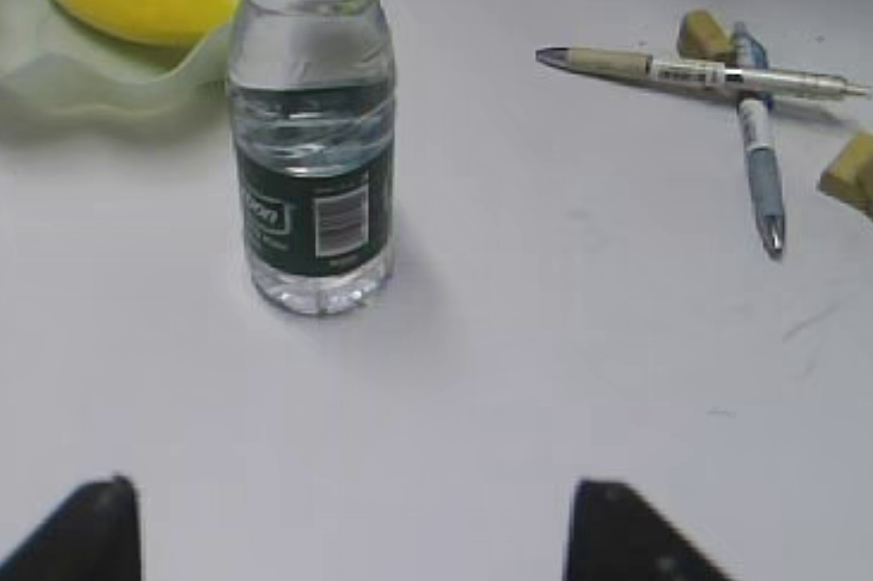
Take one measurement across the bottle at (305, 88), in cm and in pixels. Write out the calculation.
Real size ≈ 5.5 cm
Edge pixels: (228, 88), (393, 88)
Size in pixels = 393 - 228 = 165 px
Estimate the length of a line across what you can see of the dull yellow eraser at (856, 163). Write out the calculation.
Real size ≈ 2.9 cm
Edge pixels: (841, 199), (868, 135)
Size in pixels = √((868 - 841)² + (199 - 135)²) = 69 px
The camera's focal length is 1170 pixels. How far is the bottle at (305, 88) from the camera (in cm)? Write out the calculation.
Distance from the camera = focal length · real size / size in pixels = 1170 · 5.5 / 165 = 39.0 cm
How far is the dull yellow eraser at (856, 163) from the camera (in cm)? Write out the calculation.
Distance from the camera = focal length · real size / size in pixels = 1170 · 2.9 / 69 = 49.2 cm
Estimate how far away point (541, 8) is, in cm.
58.5
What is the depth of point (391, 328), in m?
0.447
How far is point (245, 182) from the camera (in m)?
0.416
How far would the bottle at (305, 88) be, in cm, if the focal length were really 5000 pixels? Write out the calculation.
Distance from the camera = focal length · real size / size in pixels = 5000 · 5.5 / 165 = 166.7 cm
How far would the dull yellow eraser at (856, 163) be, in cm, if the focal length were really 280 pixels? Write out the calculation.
Distance from the camera = focal length · real size / size in pixels = 280 · 2.9 / 69 = 11.8 cm
